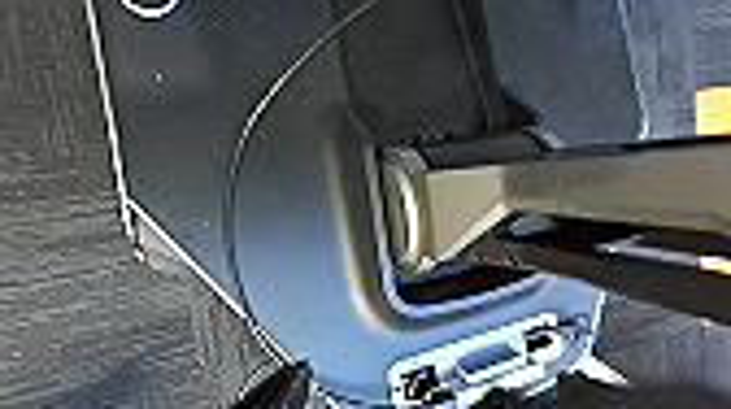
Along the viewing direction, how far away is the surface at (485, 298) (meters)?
about 0.419m
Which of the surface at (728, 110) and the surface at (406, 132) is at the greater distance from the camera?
the surface at (728, 110)
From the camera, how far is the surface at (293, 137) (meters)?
about 0.392m
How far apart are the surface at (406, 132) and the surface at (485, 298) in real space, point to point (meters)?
about 0.205m
